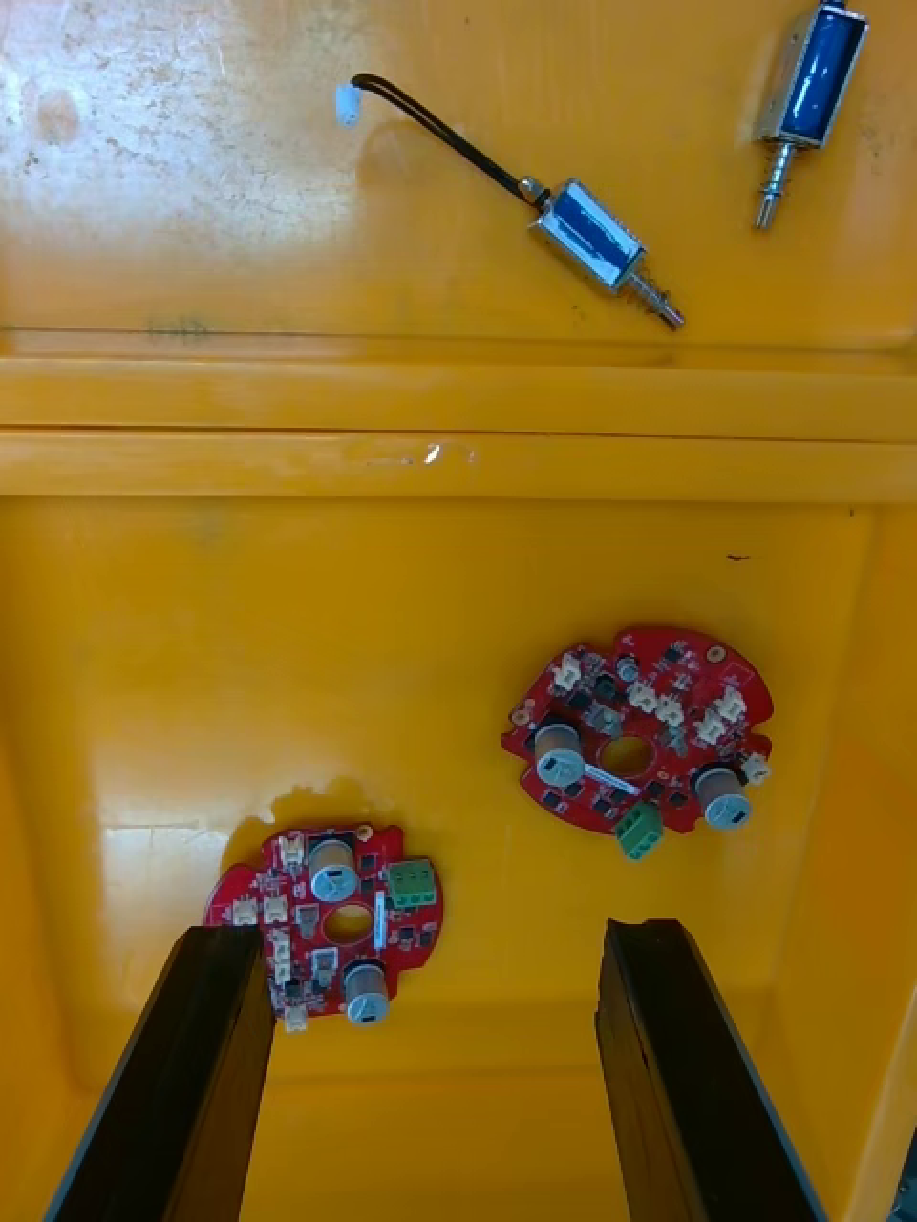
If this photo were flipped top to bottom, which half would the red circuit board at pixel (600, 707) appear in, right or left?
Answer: Right
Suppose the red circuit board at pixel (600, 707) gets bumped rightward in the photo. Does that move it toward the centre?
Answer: No
